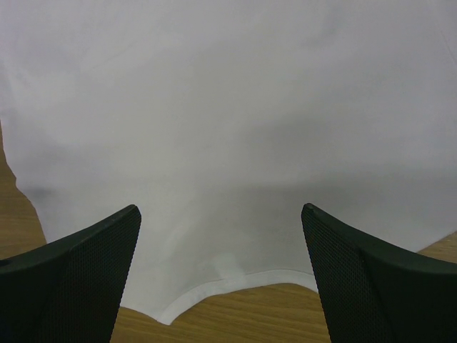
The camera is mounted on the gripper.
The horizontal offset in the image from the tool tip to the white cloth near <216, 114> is 0.004 m left.
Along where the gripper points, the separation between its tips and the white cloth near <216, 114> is 0.101 m.
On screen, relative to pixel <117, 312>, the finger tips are higher.
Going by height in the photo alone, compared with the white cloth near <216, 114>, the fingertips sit lower.
